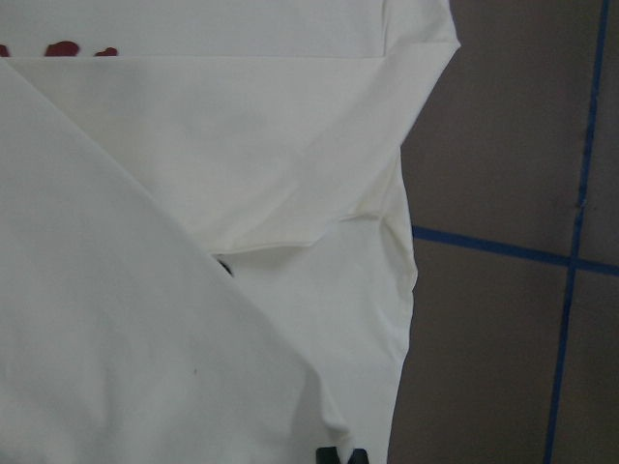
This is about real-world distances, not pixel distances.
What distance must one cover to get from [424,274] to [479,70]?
19.1 centimetres

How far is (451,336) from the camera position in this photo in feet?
1.268

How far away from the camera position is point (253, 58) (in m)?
0.323

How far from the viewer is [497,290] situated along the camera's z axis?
0.406m

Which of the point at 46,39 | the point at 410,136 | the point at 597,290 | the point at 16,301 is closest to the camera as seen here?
the point at 16,301

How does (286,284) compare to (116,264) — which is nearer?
(116,264)

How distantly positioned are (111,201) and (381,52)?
0.243 m

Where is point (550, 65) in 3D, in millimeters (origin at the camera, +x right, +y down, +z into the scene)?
(234, -165, 435)

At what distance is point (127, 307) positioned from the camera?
22.8cm

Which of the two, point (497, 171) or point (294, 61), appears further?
point (497, 171)

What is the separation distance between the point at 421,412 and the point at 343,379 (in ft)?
0.268

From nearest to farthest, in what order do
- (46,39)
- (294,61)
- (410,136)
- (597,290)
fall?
(46,39) < (294,61) < (410,136) < (597,290)

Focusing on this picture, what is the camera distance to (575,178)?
445mm

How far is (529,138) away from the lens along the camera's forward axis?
424 mm

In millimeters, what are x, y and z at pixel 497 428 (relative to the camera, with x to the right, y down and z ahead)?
(168, 174, 403)

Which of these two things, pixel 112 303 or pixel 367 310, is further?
pixel 367 310

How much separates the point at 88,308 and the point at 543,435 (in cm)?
41.5

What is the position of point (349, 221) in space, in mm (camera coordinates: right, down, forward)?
(31, -10, 348)

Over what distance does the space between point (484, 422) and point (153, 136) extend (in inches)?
14.19

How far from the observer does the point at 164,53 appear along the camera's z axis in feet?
0.989

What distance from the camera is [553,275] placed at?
1.414 ft

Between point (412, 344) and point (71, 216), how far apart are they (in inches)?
10.64

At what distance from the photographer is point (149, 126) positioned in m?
0.296
